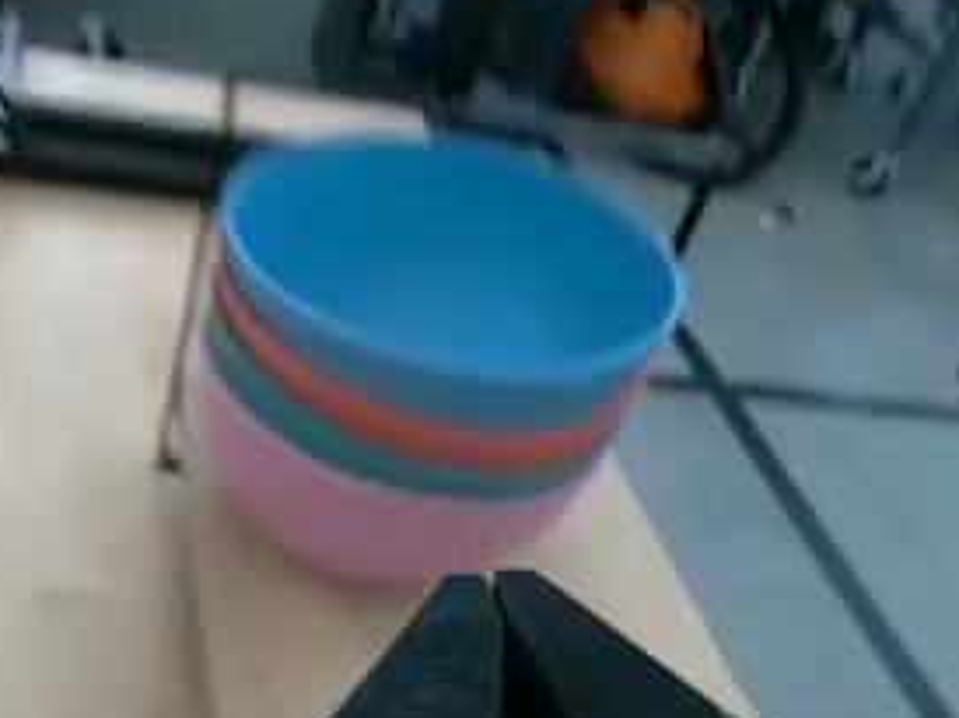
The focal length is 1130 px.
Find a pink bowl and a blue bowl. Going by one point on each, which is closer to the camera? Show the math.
Pink bowl: at (379, 534), depth ≈ 35.8 cm
Blue bowl: at (449, 274), depth ≈ 42.5 cm
Depths: 35.8 < 42.5
Closer to the camera: pink bowl
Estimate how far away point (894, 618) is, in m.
1.923
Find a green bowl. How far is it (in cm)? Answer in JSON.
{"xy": [316, 436], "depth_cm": 33.5}
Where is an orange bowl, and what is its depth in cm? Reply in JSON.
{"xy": [474, 450], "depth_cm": 32.9}
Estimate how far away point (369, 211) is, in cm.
41.8
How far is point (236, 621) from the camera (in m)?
0.377
